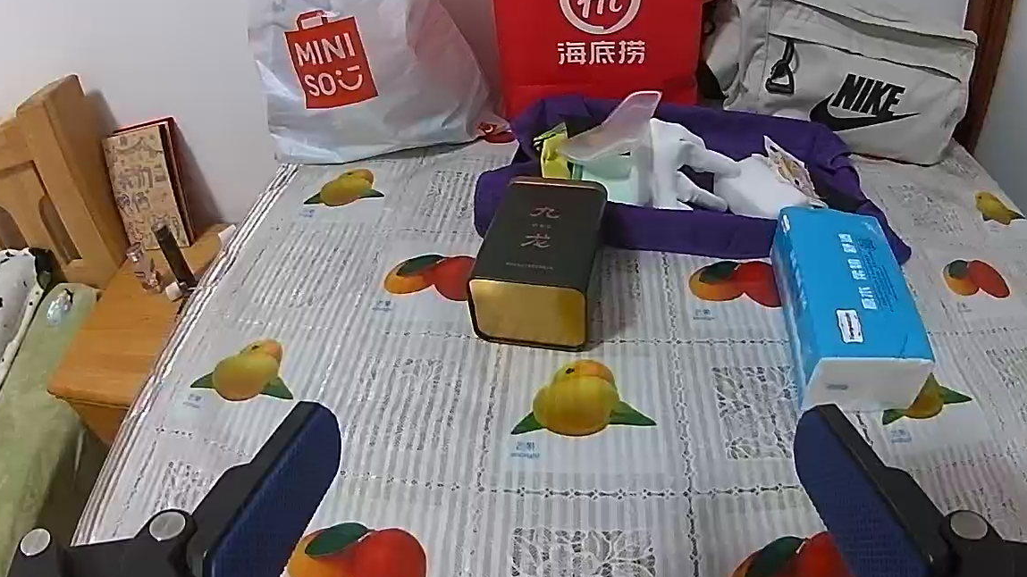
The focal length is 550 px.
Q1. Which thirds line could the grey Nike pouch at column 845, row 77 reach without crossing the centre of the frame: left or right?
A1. right

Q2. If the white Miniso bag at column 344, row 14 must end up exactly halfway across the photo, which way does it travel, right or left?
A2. right

